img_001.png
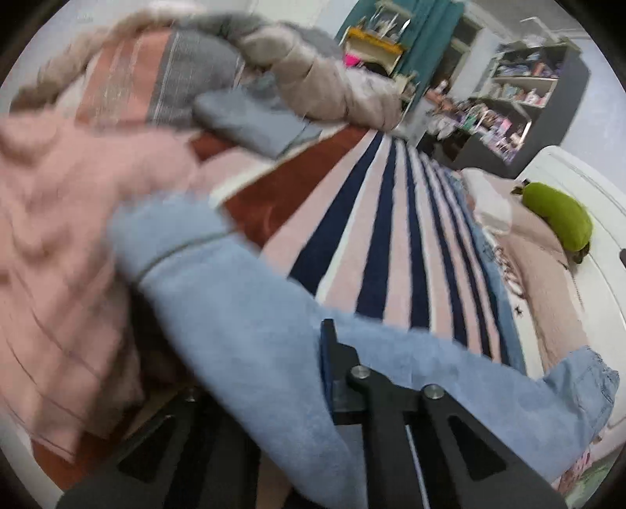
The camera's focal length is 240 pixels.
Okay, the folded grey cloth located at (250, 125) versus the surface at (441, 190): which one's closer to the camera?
the folded grey cloth located at (250, 125)
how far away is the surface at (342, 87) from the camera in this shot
62.2cm
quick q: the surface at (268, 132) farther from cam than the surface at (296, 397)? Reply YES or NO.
YES
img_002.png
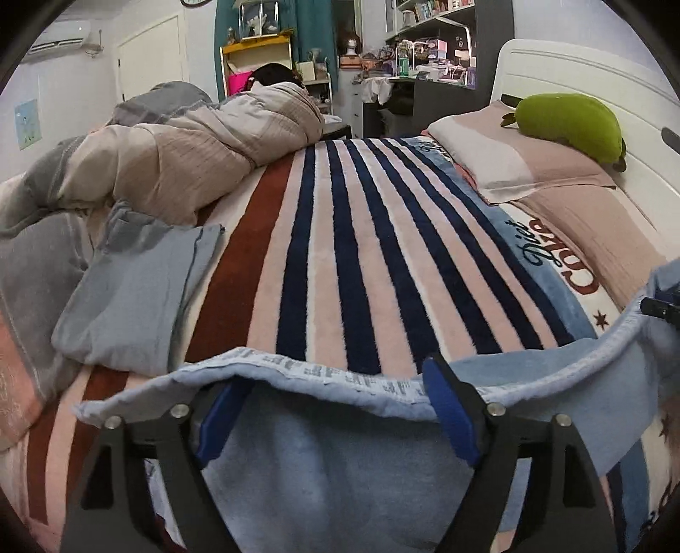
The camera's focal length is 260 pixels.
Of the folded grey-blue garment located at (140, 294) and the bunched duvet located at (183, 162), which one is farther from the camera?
the bunched duvet
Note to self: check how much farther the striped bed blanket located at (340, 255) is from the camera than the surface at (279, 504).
22.9cm
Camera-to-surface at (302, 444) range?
17.9cm
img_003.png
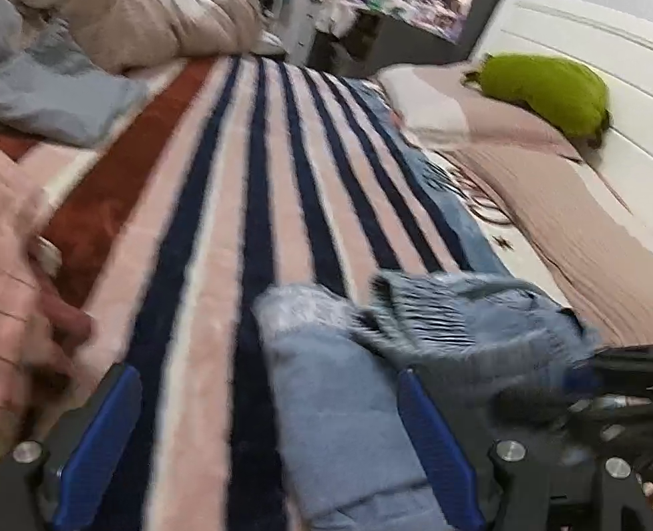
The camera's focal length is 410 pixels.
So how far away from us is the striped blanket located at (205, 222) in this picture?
37.8cm
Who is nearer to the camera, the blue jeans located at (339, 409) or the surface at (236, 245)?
the blue jeans located at (339, 409)
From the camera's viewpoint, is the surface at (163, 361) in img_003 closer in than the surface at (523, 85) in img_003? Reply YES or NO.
YES
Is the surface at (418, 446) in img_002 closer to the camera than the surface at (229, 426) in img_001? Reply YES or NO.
NO
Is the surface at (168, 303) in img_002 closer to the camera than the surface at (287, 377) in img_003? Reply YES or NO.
NO
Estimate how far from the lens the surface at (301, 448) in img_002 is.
17.7cm
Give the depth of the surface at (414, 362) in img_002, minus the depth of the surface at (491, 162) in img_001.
-79.4cm
